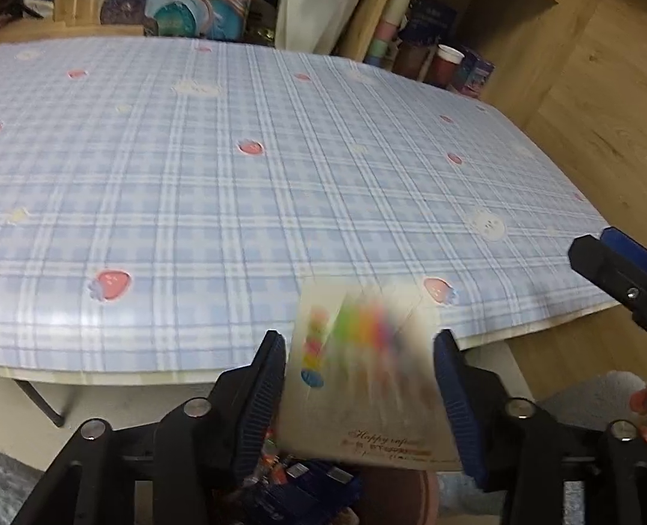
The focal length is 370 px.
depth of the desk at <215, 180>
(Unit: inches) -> 12.4 inches
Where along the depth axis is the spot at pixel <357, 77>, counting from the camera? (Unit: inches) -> 24.2 inches
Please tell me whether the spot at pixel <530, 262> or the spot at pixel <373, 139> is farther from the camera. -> the spot at pixel <373, 139>
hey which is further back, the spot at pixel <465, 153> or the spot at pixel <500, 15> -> the spot at pixel <500, 15>
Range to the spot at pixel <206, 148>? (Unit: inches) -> 13.5 inches
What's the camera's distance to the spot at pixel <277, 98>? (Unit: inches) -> 18.1 inches
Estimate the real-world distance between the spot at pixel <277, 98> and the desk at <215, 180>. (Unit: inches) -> 8.2 inches
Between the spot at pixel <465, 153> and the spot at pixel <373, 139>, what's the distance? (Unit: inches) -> 6.6 inches
